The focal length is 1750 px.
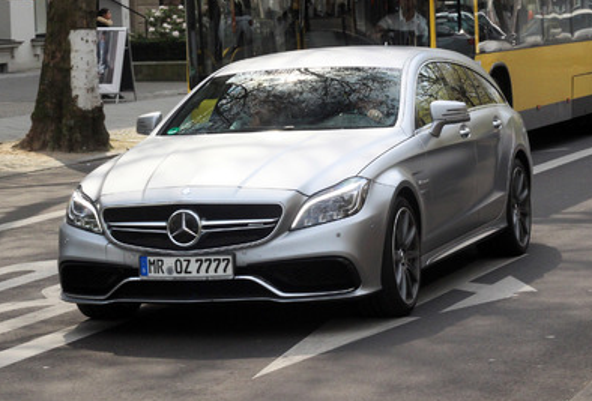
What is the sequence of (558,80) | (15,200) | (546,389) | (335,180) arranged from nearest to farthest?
1. (546,389)
2. (335,180)
3. (15,200)
4. (558,80)

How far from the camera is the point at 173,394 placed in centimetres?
756

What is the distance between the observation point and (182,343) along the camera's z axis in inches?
345

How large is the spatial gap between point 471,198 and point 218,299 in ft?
7.71

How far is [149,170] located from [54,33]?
11.8 meters

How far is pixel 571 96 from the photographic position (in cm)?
2024

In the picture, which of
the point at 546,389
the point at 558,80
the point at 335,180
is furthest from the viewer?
the point at 558,80

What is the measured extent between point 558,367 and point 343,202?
144cm

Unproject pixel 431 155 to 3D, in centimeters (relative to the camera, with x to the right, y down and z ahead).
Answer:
(76, -25, 983)

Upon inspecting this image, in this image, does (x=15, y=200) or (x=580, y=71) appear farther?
(x=580, y=71)

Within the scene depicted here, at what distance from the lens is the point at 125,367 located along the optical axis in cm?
819

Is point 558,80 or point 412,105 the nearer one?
point 412,105

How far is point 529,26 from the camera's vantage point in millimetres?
18807

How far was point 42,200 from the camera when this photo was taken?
15.9m

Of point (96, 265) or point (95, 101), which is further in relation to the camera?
point (95, 101)

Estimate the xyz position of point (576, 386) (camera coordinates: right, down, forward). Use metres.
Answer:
(1.20, 0.80, 7.53)

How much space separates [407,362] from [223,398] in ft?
3.45

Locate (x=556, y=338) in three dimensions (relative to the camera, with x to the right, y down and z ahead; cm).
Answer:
(128, 68, 863)

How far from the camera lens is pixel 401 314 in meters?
9.22

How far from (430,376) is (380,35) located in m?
8.51

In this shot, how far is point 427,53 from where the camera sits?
1076 cm

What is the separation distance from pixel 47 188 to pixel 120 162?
7.69 m

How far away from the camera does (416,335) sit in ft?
28.7
